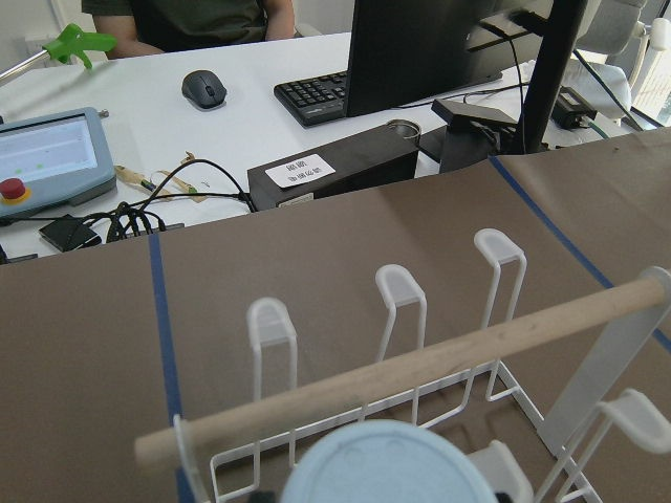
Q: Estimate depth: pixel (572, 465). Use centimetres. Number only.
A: 33.0
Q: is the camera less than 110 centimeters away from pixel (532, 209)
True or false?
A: true
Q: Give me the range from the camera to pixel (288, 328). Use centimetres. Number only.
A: 22.0
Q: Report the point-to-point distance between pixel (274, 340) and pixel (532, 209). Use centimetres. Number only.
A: 40.7
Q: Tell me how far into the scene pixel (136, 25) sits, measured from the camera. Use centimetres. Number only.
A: 121.0
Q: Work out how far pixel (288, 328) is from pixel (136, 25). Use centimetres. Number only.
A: 125.1
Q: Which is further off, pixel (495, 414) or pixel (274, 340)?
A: pixel (495, 414)
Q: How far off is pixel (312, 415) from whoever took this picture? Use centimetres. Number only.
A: 17.6
